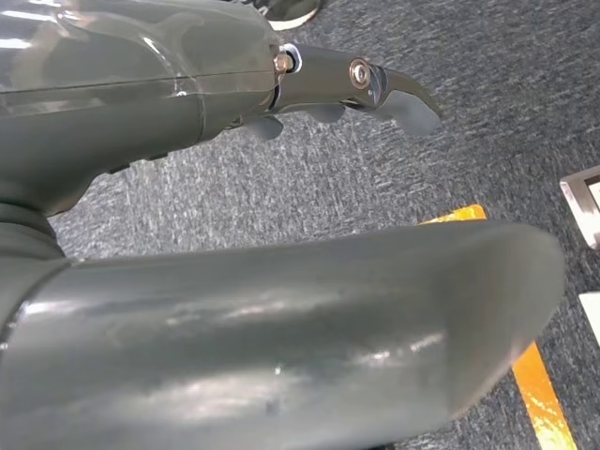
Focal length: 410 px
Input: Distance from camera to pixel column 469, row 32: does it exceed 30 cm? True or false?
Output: true
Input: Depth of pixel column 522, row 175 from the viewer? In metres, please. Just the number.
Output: 0.658
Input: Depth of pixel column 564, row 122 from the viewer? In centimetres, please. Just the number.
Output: 65.3
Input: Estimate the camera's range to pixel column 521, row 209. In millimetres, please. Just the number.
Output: 649
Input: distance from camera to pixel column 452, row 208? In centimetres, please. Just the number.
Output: 68.6
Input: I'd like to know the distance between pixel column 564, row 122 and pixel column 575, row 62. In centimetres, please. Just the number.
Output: 11.2
